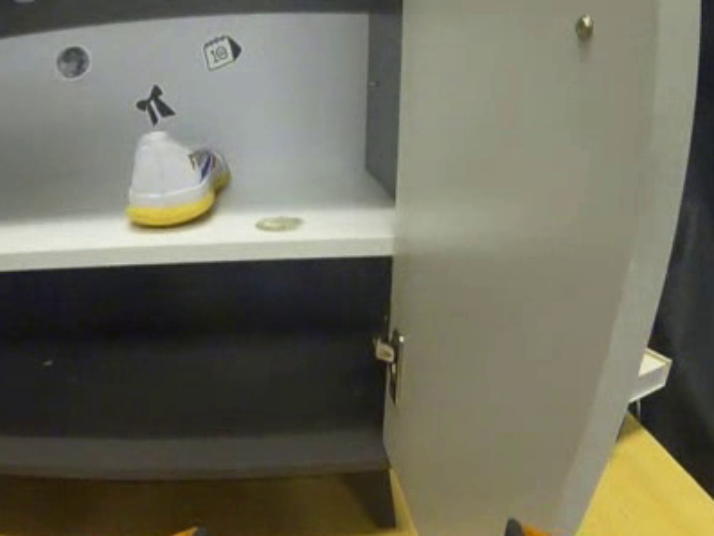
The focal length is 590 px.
Question: Which is farther away in this picture, the surface at column 241, row 513 or the cabinet located at column 117, row 243? Tell me briefly.
Answer: The surface at column 241, row 513 lies farther out.

Question: Say whether the surface at column 252, row 71 sits closer to the lens than the surface at column 180, row 441 does. (yes/no)
Answer: no

Question: Verify: the surface at column 684, row 502 has smaller depth from the camera than the surface at column 432, row 330. (yes/no)
Answer: no

Question: What depth would a depth sensor at the camera report for the surface at column 337, row 425? Tell me briefly.
Answer: Close to 18.5 inches.

